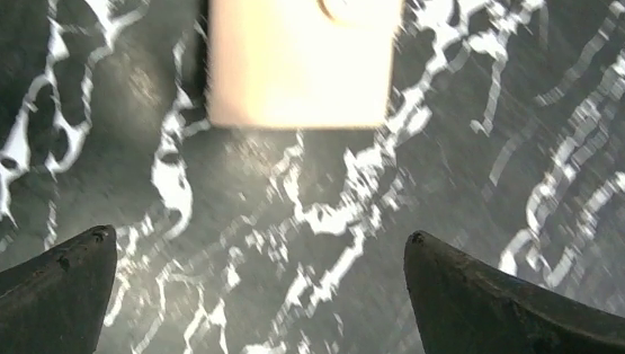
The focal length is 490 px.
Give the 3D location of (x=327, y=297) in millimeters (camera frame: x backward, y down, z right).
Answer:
(-259, 63, 7)

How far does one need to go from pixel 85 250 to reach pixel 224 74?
92 mm

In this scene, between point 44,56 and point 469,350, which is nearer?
point 469,350

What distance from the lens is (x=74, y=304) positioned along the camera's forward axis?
0.371 ft

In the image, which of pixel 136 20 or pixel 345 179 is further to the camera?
pixel 345 179

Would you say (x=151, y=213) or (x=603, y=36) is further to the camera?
(x=603, y=36)

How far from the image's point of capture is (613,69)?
12.12 inches

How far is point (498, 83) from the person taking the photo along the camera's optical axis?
271 millimetres

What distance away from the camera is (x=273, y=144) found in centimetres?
22.1

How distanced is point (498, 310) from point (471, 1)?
7.66 inches

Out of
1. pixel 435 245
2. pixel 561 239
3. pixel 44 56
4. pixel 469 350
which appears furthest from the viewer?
pixel 561 239

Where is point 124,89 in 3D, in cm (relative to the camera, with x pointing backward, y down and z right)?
(-18.5, -3.4, -7.4)

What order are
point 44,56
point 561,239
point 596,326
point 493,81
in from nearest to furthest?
point 596,326 < point 44,56 < point 493,81 < point 561,239

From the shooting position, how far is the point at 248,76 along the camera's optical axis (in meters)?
0.187

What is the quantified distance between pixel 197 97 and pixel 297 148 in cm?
5.3

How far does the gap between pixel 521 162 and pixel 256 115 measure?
17.9 cm

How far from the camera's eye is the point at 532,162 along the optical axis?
11.81 inches

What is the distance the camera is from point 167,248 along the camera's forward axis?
212 mm

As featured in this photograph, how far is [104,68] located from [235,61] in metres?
0.051

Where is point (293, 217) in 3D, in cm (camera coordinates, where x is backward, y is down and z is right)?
(-23.6, 1.9, -1.0)

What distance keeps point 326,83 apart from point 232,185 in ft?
0.203

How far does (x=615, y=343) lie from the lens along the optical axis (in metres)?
0.068

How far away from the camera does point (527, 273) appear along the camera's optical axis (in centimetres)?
32.7
